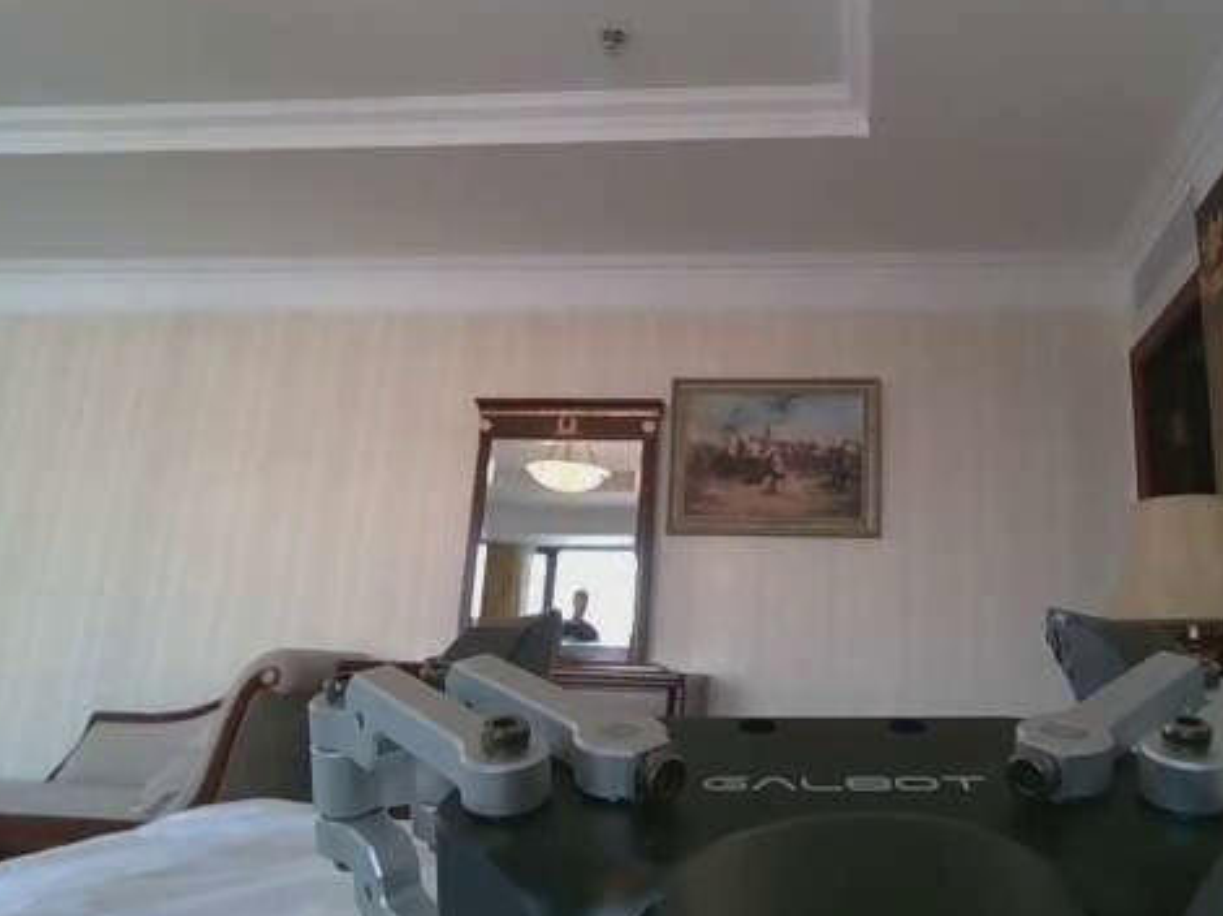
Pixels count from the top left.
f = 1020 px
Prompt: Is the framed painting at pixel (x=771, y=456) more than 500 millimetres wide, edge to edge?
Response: yes

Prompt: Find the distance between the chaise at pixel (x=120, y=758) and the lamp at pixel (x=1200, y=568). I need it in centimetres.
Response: Looks like 367.2 centimetres.

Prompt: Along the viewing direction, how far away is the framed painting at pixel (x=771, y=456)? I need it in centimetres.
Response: Close to 381.7 centimetres.

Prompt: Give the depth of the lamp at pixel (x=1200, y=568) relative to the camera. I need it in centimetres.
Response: 224.7 centimetres from the camera.

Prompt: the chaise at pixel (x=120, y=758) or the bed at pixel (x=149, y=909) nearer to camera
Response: The bed is nearer.

